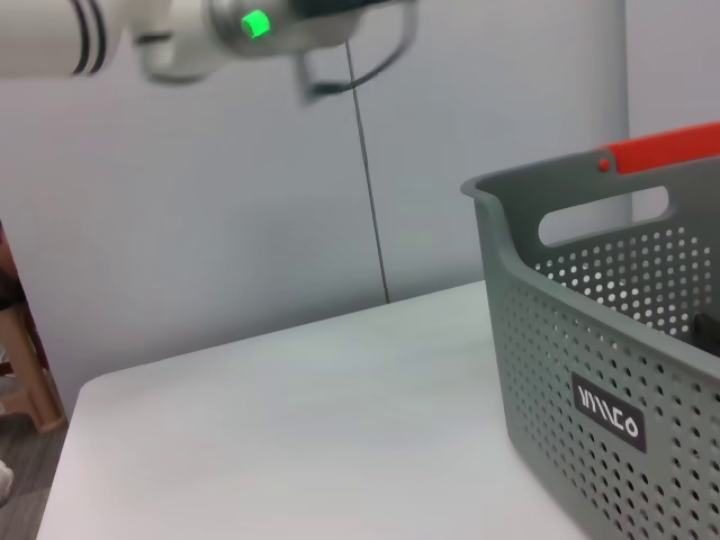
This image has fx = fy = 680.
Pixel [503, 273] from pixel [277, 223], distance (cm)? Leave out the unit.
42.8
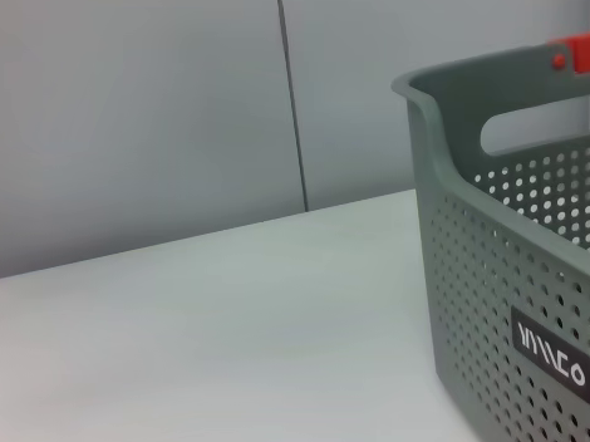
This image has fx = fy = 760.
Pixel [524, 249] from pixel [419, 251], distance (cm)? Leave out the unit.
34.8
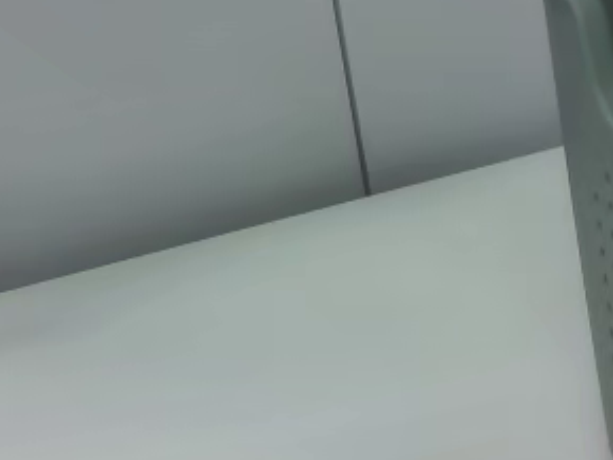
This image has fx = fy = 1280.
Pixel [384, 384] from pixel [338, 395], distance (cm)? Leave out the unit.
2.2
